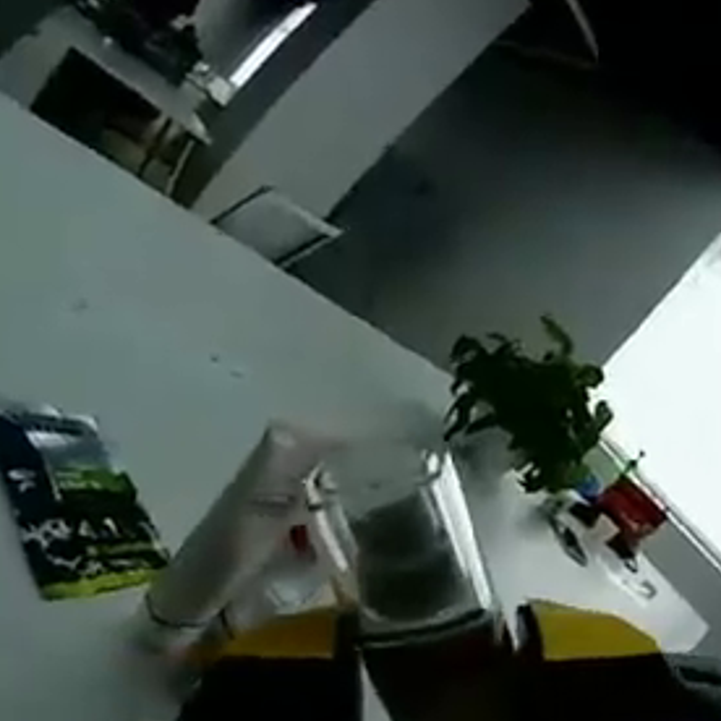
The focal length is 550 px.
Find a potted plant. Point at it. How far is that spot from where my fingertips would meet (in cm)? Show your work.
Where the fingertips would meet: at (431, 568), depth ~ 12.4 cm
Potted plant: at (521, 395), depth ~ 107.3 cm
Ahead = object depth - fingertip depth = 107.3 - 12.4 = 94.9 cm
Right of the fingertips ~ 15.7 cm
Down from the fingertips ~ 2.7 cm
Total distance = sqrt(ahead**2 + right**2 + down**2) = sqrt(94.9**2 + 15.7**2 + 2.7**2) = 96.2 cm
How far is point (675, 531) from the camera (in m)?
2.21
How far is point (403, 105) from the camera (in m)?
2.99
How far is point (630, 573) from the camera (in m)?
1.42
